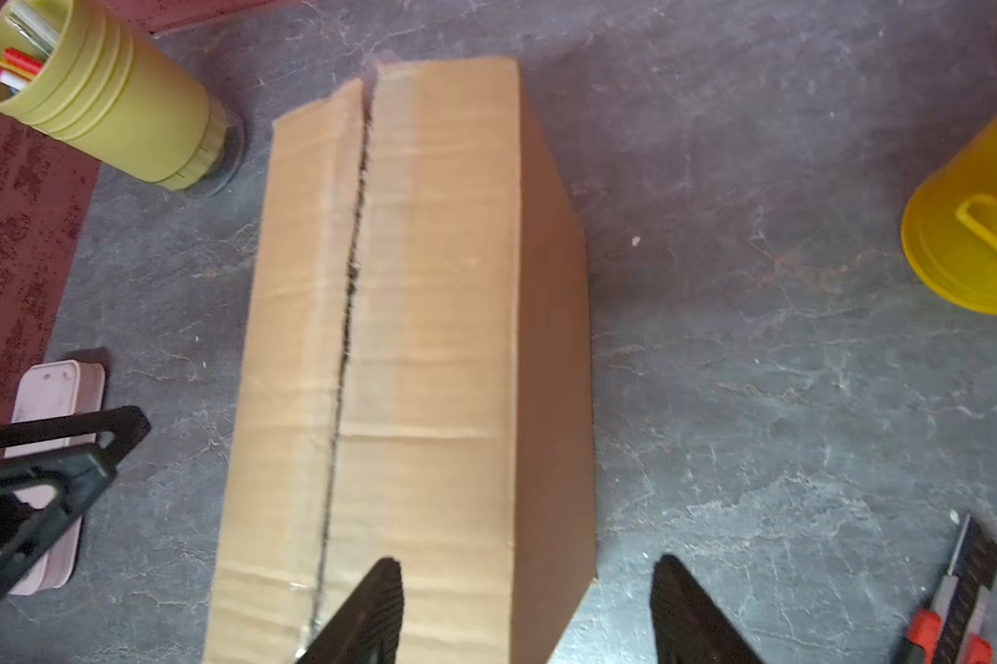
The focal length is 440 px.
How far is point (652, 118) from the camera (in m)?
0.338
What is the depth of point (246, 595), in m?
0.169
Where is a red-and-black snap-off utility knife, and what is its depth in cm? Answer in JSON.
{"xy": [947, 656], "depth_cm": 22.1}
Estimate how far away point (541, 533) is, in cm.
17.5
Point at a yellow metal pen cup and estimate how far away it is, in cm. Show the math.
Pixel: (113, 96)
Opposite edges: (73, 146), (153, 46)
Size in pixels = sqrt((153 - 73)^2 + (146 - 46)^2) = 128 px
True size ≈ 10.5 cm
Distance = focal length * true size / size in pixels = 440 * 10.5 / 128 = 36.1 cm
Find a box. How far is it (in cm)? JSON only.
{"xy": [413, 438], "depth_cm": 16.1}
